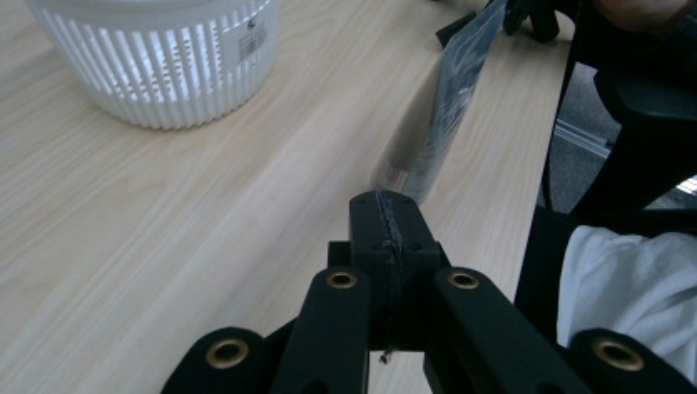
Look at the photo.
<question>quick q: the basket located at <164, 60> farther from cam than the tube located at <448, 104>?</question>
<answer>Yes</answer>
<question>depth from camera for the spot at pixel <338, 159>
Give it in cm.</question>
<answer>27.2 cm</answer>
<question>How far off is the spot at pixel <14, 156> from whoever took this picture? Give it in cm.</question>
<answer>23.0 cm</answer>
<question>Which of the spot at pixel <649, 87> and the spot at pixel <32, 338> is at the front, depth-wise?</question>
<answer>The spot at pixel <32, 338></answer>
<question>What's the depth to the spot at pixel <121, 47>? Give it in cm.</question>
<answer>19.6 cm</answer>
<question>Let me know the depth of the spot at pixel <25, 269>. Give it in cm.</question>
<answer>19.6 cm</answer>
